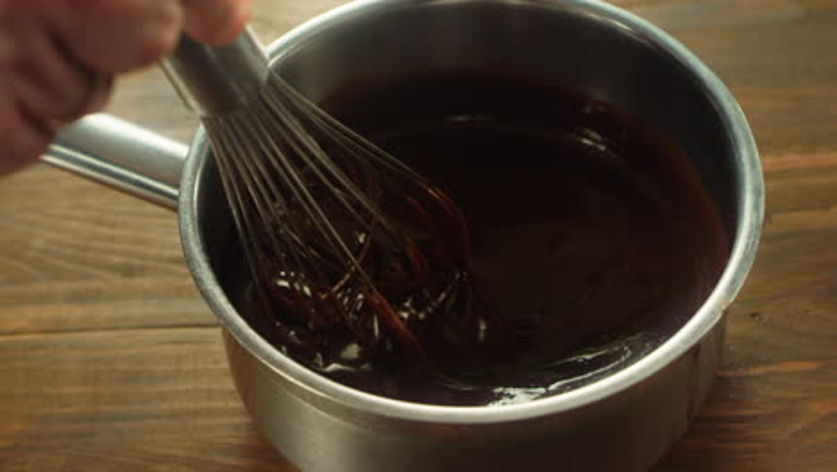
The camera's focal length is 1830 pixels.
1. 3 cm of clearance, enough for the saucepan handle at [120, 158]?
a) No
b) Yes
b) Yes
2. please estimate depth for the whisk handle at [217, 74]
a) 160.5 cm
b) 104.8 cm
c) 44.7 cm
d) 68.5 cm
c) 44.7 cm
3. I want to know how far the whisk at [324, 210] is from the camera.
a) 113.5 cm
b) 240.4 cm
c) 53.6 cm
c) 53.6 cm
